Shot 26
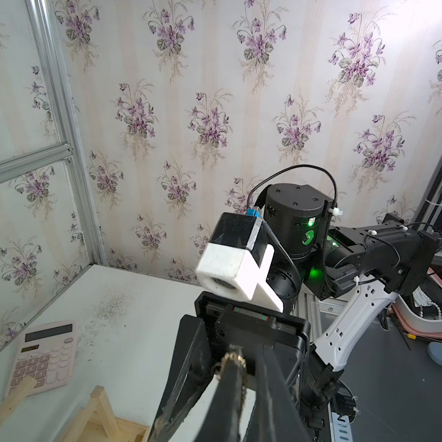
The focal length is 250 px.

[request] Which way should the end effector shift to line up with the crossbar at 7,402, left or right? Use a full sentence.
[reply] For alignment with the crossbar at 7,402, the direction of travel is left.
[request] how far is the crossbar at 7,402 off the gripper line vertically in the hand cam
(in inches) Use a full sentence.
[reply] In the eye-in-hand camera, the up/down gap between the gripper's aim and the crossbar at 7,402 is 9.9 inches down.
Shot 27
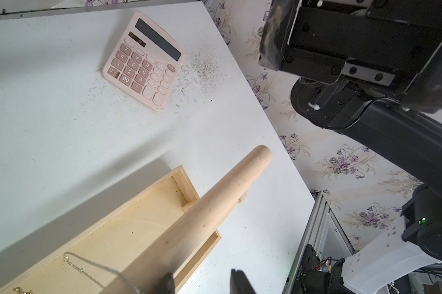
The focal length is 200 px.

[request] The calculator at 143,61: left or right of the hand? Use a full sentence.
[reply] The lateral correction needed for the calculator at 143,61 is to the left.
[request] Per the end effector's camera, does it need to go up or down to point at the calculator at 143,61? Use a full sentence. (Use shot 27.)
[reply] Per the wrist feed, pointing the jaws at the calculator at 143,61 needs a move up.
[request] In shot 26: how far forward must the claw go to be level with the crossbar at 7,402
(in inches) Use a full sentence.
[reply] In the gripper's forward direction, the gap from the tips to the crossbar at 7,402 measures 4.7 inches.
